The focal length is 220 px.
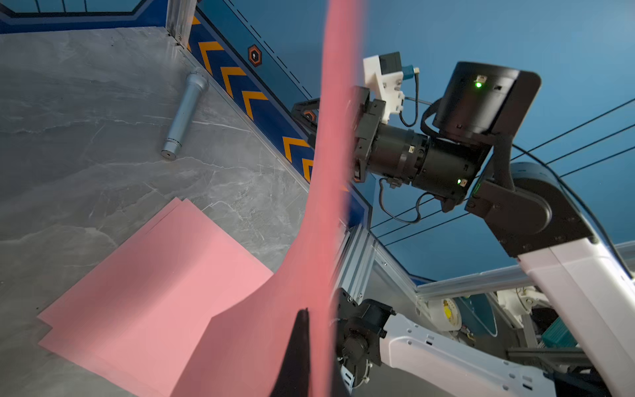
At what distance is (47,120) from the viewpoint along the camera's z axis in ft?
1.142

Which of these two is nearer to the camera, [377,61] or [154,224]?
[377,61]

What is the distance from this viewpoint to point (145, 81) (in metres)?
0.474

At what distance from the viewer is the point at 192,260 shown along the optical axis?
1.257 ft

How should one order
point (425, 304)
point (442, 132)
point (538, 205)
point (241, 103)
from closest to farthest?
point (538, 205) → point (442, 132) → point (241, 103) → point (425, 304)

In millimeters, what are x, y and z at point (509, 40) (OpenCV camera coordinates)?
(318, -231, 355)

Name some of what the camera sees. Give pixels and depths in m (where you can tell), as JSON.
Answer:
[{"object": "microphone", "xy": [184, 113], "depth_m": 0.461}, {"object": "held pink sheet", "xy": [331, 138]}]

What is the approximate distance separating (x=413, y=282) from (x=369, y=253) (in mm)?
208

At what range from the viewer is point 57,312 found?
0.273m

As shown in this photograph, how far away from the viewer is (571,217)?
0.181 metres

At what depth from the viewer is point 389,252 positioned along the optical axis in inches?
28.13

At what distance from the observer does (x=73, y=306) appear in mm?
283

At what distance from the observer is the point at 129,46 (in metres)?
0.487

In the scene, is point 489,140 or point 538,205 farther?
point 489,140

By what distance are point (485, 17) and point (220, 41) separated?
57.9cm

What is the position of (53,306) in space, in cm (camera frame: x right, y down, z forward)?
(-31.7, 12.8, 27.3)

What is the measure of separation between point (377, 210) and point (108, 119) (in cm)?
63.0

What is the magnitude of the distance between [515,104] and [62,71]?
2.158 feet
